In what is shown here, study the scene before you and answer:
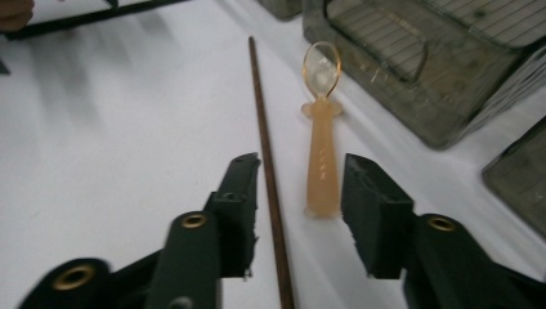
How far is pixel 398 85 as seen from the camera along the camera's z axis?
6.64 inches

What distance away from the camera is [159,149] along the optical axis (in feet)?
0.648

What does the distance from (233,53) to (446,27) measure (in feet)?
0.539

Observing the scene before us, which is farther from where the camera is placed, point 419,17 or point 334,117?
point 334,117

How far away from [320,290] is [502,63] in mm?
130

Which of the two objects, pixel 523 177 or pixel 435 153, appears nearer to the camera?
pixel 523 177

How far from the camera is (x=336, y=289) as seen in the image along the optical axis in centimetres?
14.0

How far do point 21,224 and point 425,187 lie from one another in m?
0.253

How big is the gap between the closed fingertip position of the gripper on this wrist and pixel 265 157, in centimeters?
7.0

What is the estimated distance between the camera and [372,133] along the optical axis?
0.183 m

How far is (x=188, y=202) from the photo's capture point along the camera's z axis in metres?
0.173

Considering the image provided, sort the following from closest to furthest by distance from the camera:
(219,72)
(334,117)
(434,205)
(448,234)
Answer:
(448,234) → (434,205) → (334,117) → (219,72)

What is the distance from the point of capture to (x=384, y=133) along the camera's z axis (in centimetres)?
18.2

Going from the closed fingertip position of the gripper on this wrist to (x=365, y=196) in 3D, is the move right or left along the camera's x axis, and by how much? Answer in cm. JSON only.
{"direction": "right", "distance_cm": 1.7}

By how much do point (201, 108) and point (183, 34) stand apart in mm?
100

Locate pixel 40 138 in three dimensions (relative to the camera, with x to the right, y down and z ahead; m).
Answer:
(-0.182, -0.013, 0.218)

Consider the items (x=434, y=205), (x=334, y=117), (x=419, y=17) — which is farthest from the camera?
(x=334, y=117)

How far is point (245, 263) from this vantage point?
0.244 ft

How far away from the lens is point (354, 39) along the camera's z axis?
7.18 inches

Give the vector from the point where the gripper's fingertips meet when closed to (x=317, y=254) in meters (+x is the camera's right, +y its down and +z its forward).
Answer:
(0.015, 0.047, 0.036)

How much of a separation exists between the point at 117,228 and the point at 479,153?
224 mm

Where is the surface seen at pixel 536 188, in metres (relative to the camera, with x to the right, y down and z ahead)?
(0.124, 0.016, 0.130)

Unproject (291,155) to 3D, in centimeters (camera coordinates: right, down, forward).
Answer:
(1.2, 0.0, 18.2)

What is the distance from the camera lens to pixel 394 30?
0.498 ft

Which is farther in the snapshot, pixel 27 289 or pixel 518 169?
pixel 27 289

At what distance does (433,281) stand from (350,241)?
0.322 feet

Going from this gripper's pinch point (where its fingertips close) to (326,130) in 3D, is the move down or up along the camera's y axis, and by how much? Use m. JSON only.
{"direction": "up", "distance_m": 0.021}
